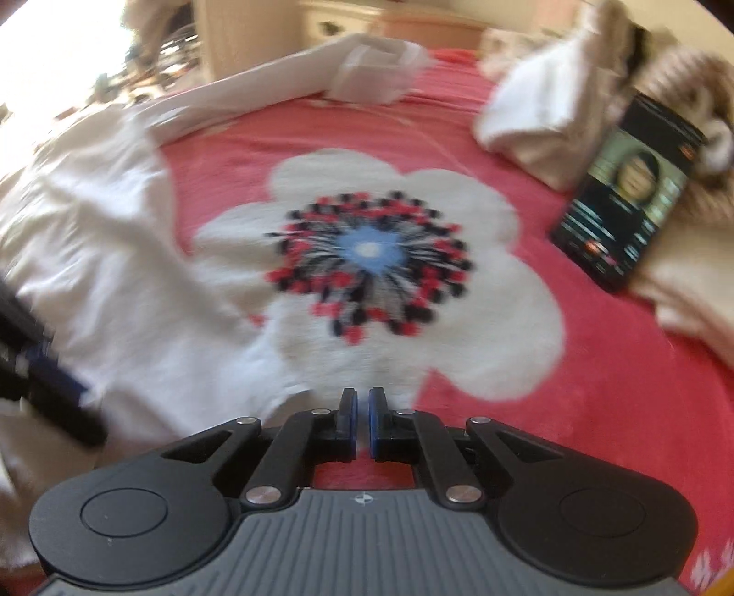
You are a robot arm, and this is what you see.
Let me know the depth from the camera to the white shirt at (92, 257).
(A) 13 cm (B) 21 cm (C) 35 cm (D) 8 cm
B
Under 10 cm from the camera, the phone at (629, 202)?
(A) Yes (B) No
B
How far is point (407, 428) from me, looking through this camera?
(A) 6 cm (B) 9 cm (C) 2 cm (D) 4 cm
B
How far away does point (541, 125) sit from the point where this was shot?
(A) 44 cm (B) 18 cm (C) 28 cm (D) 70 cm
C
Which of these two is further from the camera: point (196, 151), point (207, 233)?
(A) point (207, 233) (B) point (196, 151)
B
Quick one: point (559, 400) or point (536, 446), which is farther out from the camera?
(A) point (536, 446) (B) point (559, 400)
B
